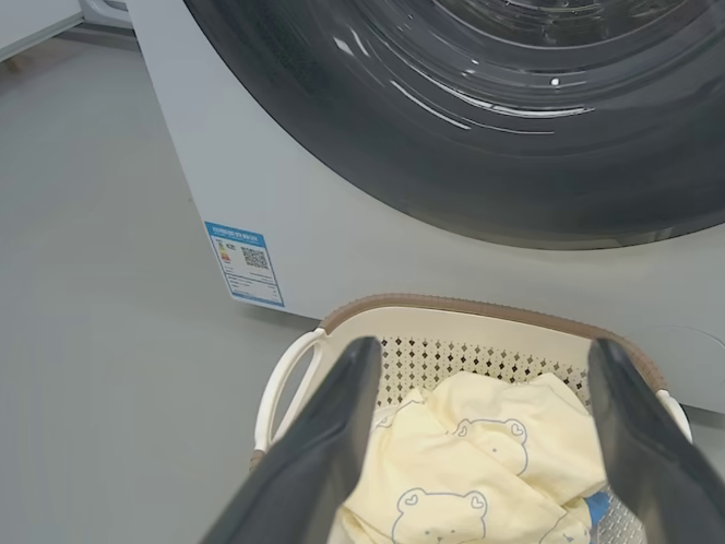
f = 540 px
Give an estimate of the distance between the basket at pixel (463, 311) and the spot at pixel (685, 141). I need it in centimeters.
23.7 centimetres
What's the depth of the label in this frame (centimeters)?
59.4 centimetres
